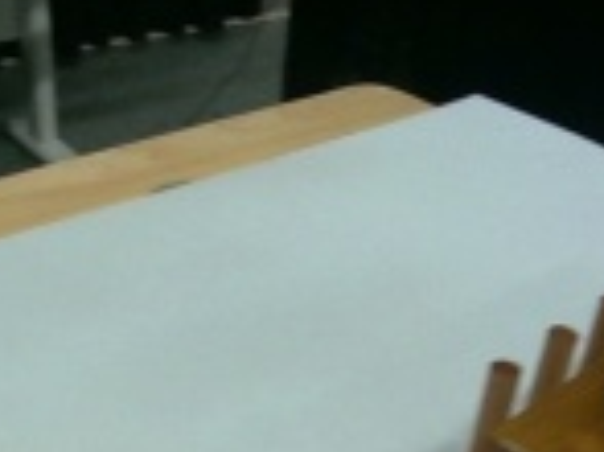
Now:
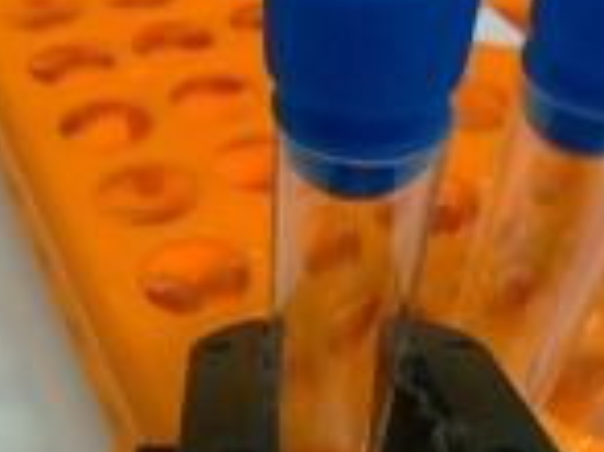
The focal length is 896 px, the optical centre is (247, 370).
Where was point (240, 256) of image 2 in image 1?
out of view
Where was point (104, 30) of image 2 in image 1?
out of view
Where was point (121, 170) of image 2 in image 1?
out of view
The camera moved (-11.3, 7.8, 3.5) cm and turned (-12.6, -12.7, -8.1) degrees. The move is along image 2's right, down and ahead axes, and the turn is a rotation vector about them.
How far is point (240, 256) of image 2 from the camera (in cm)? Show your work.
In image 1: out of view, so can't triangulate
Depth ≈ 15.0 cm
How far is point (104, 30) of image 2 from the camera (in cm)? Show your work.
In image 1: out of view, so can't triangulate
Depth ≈ 19.2 cm
